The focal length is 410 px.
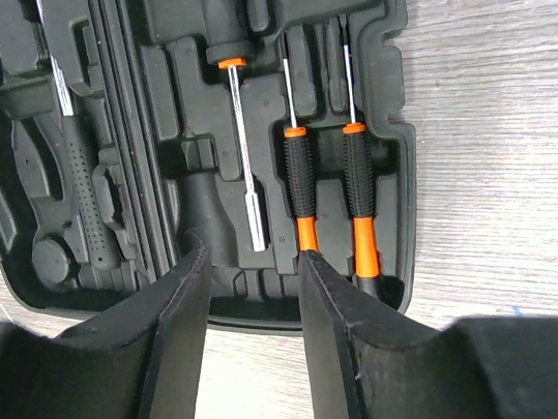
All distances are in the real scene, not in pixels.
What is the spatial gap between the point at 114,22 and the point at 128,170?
82mm

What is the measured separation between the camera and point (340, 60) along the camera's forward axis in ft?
0.638

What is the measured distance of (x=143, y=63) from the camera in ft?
0.737

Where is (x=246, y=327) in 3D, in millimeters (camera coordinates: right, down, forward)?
(-19, 69, 239)

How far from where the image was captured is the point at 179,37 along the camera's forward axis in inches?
8.78

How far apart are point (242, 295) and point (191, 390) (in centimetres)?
15.9

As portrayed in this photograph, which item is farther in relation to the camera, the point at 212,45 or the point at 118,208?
the point at 118,208

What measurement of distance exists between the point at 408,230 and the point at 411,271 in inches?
0.81

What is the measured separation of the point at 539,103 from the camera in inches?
7.53

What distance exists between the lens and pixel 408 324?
0.079m

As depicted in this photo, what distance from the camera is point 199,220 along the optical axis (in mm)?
252

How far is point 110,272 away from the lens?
0.299 m

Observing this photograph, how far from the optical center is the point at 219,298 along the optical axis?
26.6 centimetres

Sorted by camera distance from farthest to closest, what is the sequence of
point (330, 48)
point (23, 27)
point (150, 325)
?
point (23, 27), point (330, 48), point (150, 325)

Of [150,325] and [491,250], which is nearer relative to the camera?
[150,325]

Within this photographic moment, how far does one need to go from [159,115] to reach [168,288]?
0.155 meters

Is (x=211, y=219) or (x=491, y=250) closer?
(x=491, y=250)

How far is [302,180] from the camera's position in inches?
8.35

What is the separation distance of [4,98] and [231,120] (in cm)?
18.8

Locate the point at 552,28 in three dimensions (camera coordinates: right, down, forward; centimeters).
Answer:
(12.0, -8.0, 18.3)

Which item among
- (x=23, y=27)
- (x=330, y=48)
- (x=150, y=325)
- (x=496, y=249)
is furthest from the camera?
(x=23, y=27)

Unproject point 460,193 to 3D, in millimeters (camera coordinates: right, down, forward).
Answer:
(93, -8, 213)

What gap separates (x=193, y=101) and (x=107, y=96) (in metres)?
0.051
